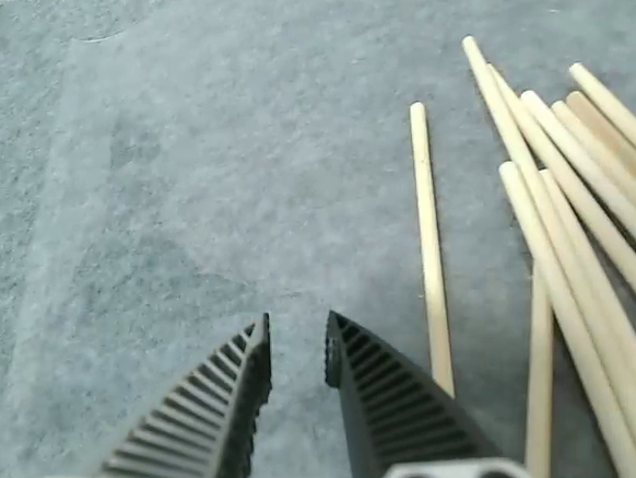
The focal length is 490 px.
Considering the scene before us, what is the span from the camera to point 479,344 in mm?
148

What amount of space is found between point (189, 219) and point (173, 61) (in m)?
0.104

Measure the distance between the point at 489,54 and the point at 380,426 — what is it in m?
0.156

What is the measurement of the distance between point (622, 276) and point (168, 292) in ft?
0.520

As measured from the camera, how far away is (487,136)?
17.7 cm

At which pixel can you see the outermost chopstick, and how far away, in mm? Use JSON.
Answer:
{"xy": [432, 248], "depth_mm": 164}

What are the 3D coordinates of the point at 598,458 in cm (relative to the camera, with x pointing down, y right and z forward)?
(5.6, 7.1, 12.6)

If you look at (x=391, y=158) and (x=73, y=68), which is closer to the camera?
(x=391, y=158)

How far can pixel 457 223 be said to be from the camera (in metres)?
0.167

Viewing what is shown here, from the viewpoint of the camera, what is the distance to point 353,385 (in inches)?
3.99

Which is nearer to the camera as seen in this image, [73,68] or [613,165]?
[613,165]

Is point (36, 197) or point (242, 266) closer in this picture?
point (242, 266)

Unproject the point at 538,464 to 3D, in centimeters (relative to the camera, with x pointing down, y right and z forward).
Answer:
(5.8, 5.7, 12.7)

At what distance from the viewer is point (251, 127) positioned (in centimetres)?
22.2

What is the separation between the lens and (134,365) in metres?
0.190

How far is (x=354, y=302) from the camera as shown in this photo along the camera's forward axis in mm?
168

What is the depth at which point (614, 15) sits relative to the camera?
0.179 metres

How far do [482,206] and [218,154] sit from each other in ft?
0.387
